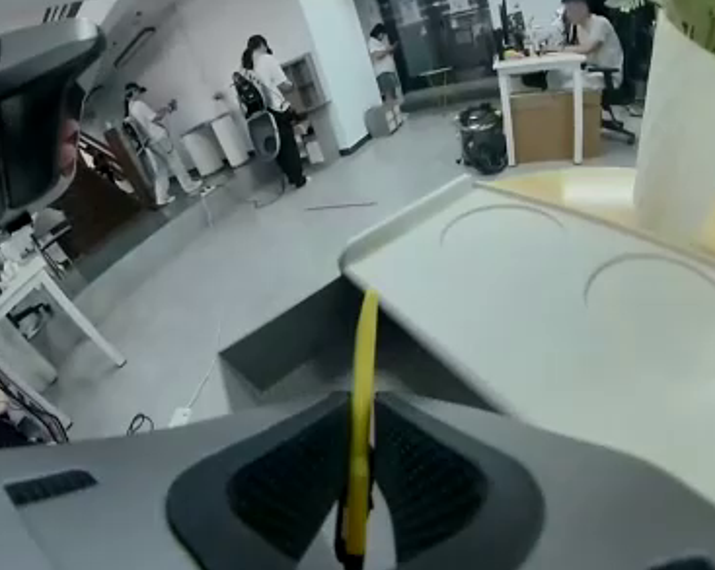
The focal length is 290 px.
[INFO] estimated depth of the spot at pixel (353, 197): 7.9 feet
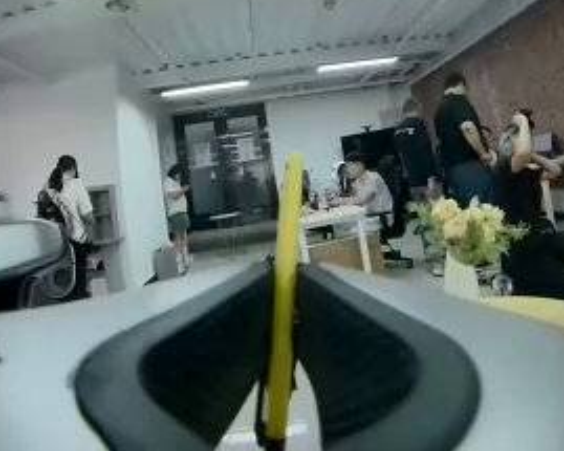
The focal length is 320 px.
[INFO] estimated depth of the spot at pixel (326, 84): 15.6 feet
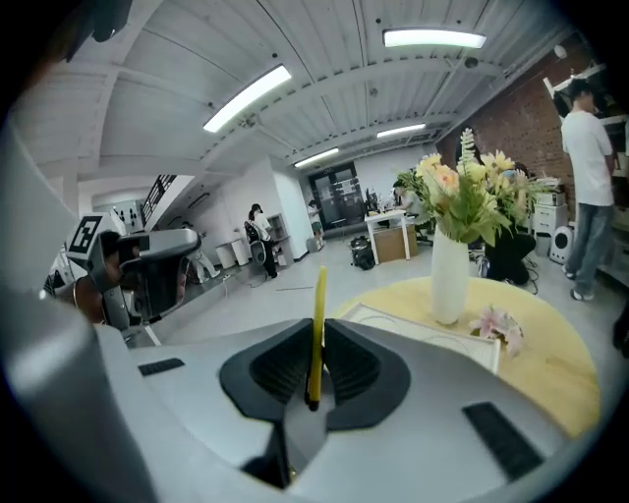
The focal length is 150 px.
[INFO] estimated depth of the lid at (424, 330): 0.6 feet
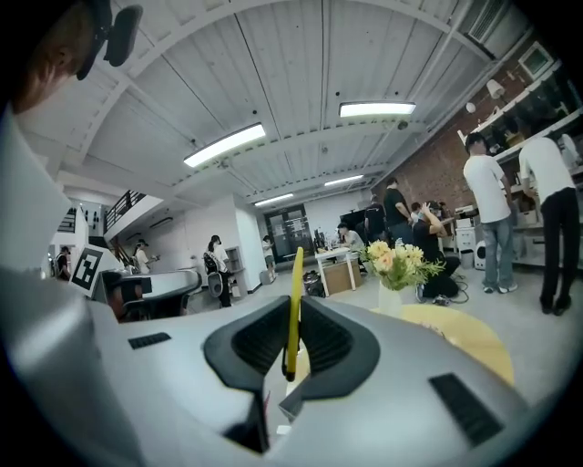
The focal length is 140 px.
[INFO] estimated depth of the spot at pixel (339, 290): 7.5 feet
